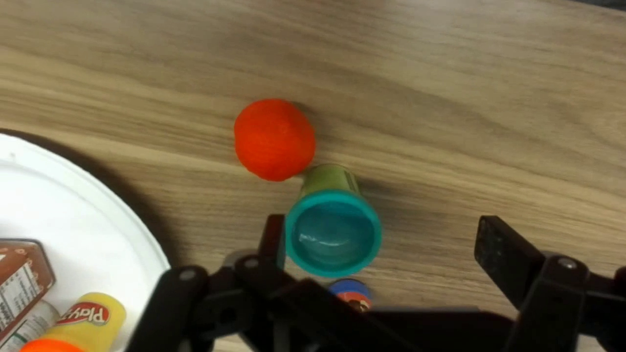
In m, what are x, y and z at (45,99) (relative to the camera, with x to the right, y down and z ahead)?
(-0.159, -0.046, 0.211)

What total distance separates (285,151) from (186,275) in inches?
3.37

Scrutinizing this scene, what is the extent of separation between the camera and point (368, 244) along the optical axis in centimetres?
18.8

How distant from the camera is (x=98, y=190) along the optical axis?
21.2 centimetres

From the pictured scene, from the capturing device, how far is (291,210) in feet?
0.59

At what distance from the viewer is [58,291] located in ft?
0.89

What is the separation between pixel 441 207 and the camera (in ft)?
0.78

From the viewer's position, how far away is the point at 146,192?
0.775 feet

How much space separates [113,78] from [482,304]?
29.4cm

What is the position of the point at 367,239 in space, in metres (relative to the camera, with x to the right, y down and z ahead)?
(0.028, 0.032, 0.188)

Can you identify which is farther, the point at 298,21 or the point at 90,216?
the point at 90,216

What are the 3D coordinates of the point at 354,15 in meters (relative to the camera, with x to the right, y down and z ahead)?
(0.021, -0.086, 0.190)

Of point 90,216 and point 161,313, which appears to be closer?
point 161,313

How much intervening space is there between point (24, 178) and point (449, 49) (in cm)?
26.9

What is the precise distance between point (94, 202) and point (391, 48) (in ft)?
0.64

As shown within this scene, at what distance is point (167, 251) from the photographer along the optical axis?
0.839ft

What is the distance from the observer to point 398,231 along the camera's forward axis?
0.25 meters

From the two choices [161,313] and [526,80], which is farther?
[526,80]

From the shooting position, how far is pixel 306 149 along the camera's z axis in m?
0.18

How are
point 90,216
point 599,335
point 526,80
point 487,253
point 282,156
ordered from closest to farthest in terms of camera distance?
point 599,335
point 487,253
point 282,156
point 526,80
point 90,216

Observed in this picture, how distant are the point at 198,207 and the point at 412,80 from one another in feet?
0.51

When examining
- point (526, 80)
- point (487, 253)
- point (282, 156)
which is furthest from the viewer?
point (526, 80)

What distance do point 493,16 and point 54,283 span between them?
34.1 cm
